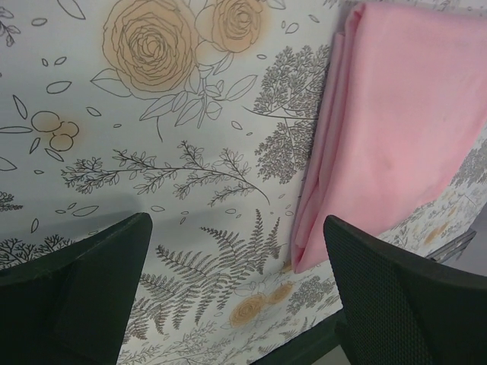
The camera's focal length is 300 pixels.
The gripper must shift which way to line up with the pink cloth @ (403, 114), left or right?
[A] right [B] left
A
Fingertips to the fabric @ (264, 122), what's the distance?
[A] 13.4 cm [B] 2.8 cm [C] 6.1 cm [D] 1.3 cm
C
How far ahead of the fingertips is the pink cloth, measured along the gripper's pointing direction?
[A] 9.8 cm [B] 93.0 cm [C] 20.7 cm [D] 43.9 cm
A
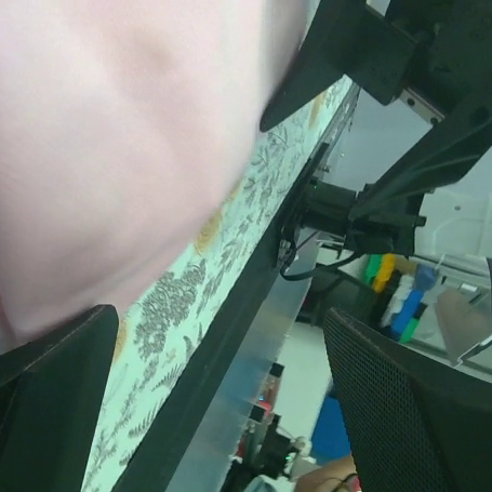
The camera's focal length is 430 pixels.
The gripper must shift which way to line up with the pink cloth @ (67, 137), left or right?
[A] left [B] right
A
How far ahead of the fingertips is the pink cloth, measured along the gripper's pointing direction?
0.6 cm.
